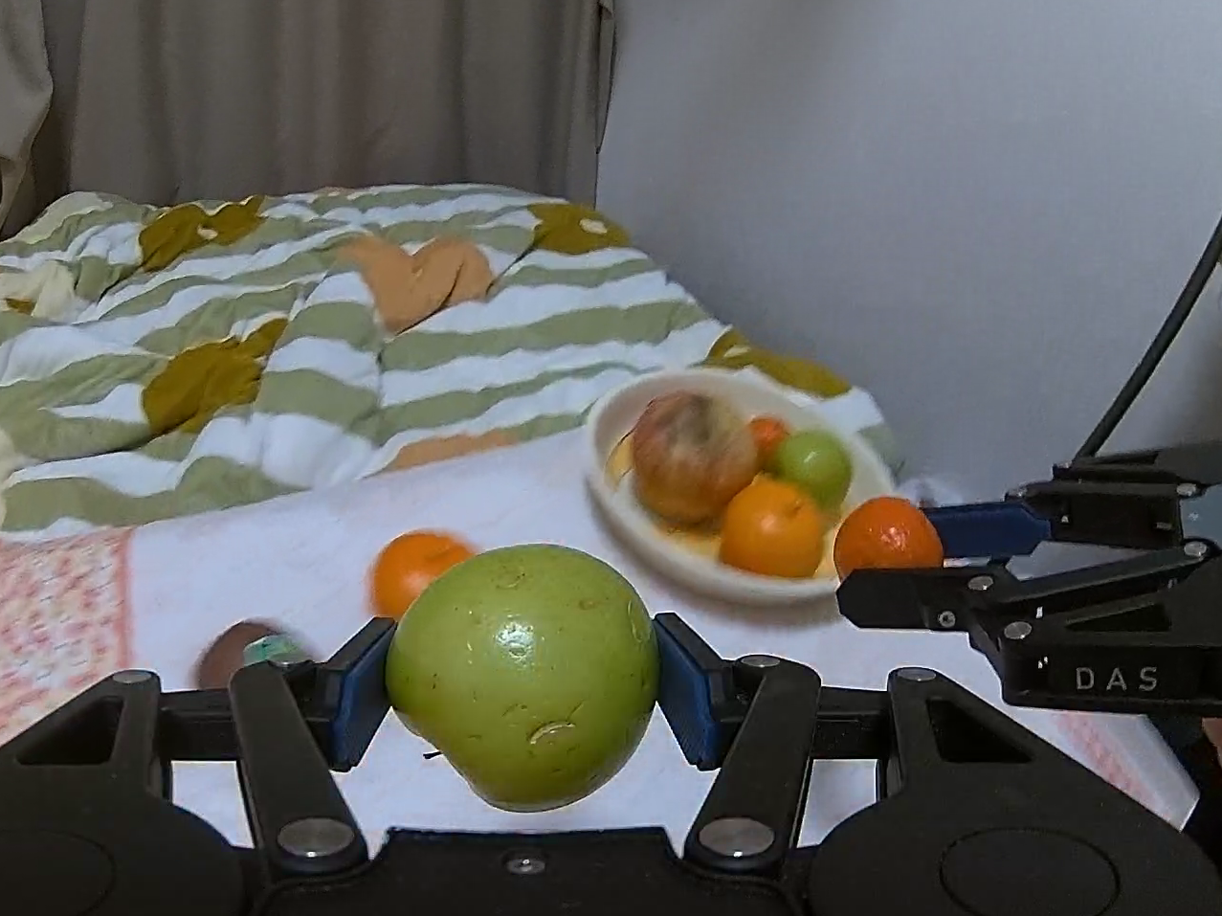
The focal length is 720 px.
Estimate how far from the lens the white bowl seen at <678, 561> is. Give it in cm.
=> 35.2 cm
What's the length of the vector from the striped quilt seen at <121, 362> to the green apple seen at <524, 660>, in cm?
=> 81.2 cm
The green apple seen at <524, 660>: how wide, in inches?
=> 1.9 in
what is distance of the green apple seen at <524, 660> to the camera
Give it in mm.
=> 119 mm
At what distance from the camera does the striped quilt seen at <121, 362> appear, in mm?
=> 751 mm
